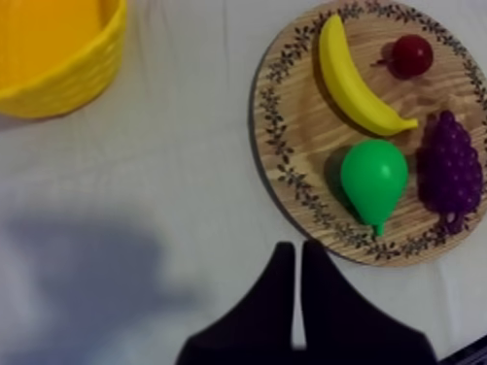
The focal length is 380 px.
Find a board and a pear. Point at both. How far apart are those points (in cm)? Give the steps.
Board: pixel (270, 116), depth ≈ 40.3 cm
Pear: pixel (374, 175), depth ≈ 37.0 cm
Difference across the image ≈ 12.3 cm
Depth difference = 40.3 − 37.0 = 3.3 cm
Total distance = √(difference across the image² + depth difference²) = √(12.3² + 3.3²) = 12.7 cm
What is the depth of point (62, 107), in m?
0.326
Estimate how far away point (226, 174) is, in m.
0.394
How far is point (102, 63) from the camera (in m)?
0.304
